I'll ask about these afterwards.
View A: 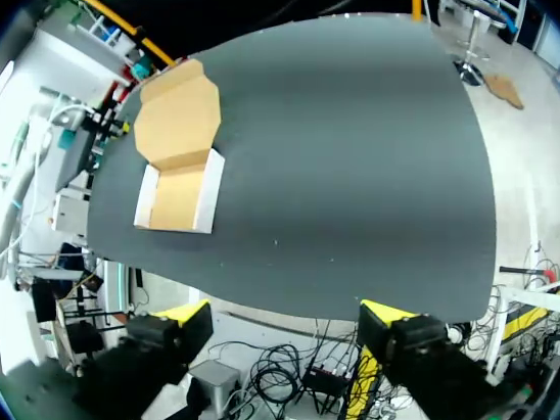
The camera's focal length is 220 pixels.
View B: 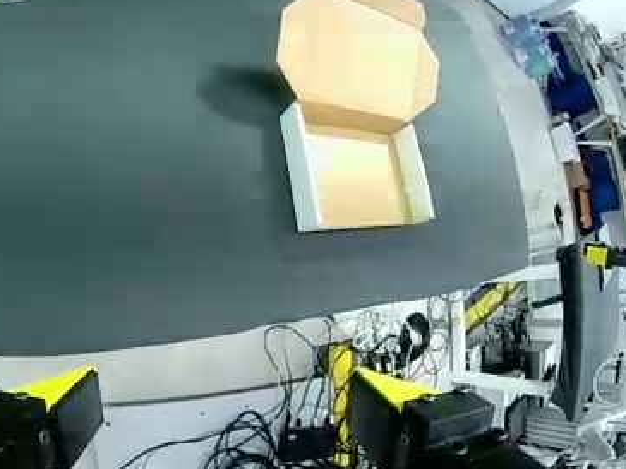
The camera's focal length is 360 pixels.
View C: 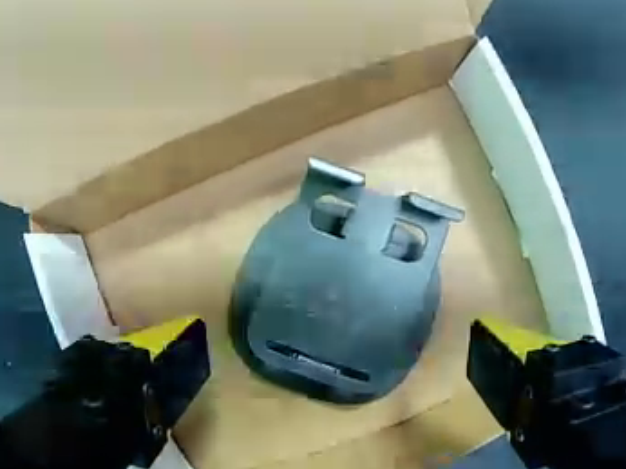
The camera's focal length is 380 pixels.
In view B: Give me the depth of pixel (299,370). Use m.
~1.190 m
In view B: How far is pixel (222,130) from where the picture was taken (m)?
~0.376 m
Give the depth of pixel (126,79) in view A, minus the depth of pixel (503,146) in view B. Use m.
1.453 m
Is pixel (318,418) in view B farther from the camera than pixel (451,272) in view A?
Yes
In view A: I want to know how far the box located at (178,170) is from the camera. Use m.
~0.425 m
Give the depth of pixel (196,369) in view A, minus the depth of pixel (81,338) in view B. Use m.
0.570 m
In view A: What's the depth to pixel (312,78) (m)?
~0.364 m
